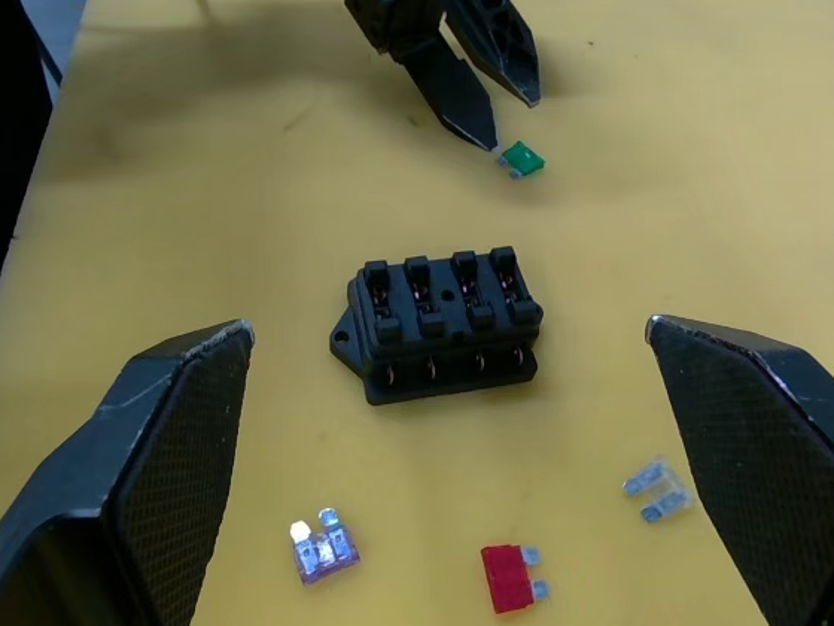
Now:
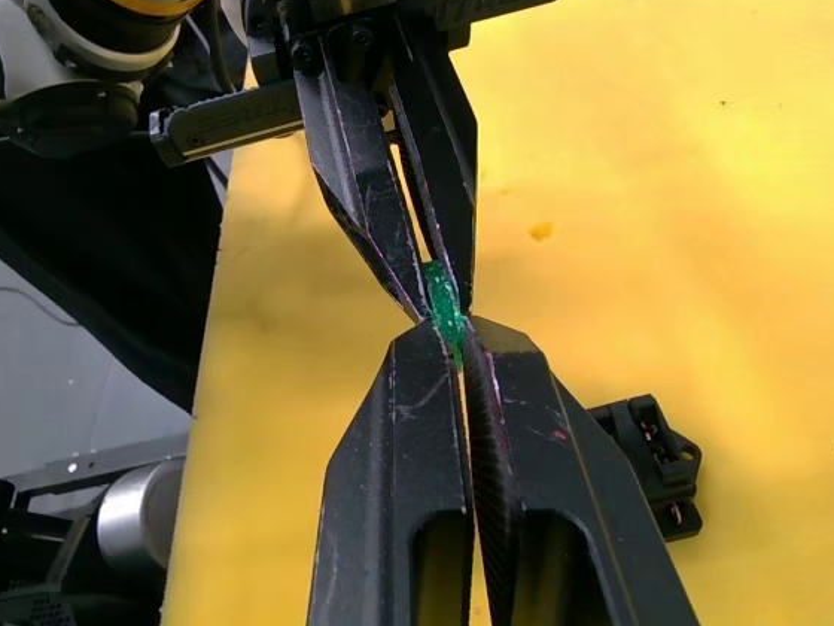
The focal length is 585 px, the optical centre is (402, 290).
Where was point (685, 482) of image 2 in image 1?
[531, 321]
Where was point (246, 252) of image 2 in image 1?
[95, 82]
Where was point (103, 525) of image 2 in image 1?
out of view
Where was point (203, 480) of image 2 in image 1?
[17, 303]
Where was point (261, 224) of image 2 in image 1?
[116, 58]
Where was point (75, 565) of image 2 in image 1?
out of view
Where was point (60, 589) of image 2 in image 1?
out of view
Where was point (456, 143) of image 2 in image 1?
moved
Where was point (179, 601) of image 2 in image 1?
out of view
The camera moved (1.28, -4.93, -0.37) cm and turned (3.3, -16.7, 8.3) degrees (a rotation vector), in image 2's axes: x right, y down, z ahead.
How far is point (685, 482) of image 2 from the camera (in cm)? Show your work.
In image 1: (531, 321)
Lens distortion: small
Corrected for the turn = (531, 321) rotated by (-3.3, 16.7, -8.3) degrees = (735, 326)
Disparity in y = 326 - 482 = -156 px
Pixels from centre = 326 - 290 = 36 px
Depth = (focal length * move down - pixels from centre * move ahead) / disparity = (585 * (-4.93) - 36 * (-0.37)) / (-156) = (-2884.05 - (-13.32)) / (-156) = -2870.73 / (-156) = 18.4 cm
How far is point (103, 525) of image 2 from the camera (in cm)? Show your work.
In image 1: out of view, so can't triangulate
Depth ~ 40.4 cm
